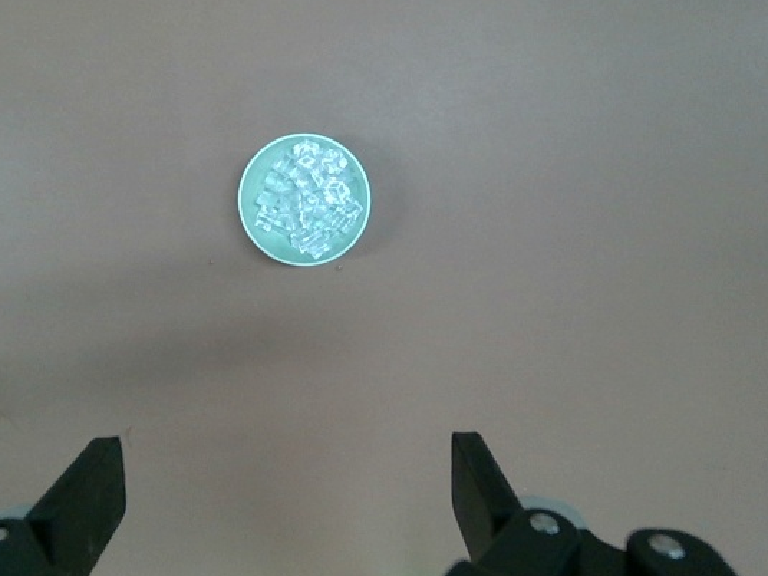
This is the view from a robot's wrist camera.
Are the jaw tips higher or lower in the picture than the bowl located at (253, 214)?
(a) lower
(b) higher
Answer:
a
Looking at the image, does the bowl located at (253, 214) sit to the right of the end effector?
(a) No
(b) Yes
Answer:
a
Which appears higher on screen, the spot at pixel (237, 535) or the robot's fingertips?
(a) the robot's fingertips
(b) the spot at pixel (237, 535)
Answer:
a
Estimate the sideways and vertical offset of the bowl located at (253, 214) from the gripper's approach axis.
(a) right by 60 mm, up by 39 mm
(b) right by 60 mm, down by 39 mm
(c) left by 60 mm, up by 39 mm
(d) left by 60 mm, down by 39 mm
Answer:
c
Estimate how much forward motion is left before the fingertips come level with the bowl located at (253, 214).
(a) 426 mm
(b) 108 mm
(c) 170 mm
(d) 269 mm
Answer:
a
